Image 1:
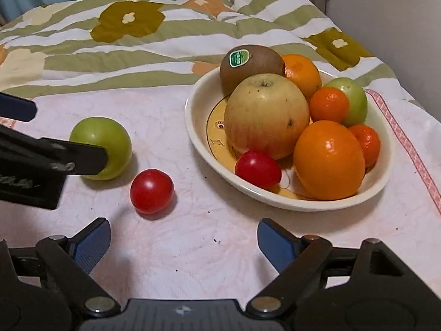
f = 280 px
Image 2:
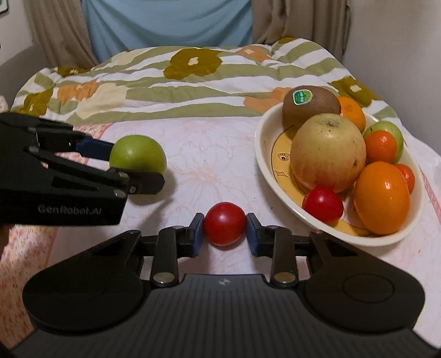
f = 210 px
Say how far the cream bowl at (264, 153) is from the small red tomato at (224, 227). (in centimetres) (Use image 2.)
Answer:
8.6
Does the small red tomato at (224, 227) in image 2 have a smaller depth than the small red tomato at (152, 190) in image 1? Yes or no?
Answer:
yes
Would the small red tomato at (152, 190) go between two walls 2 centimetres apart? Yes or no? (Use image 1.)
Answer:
no
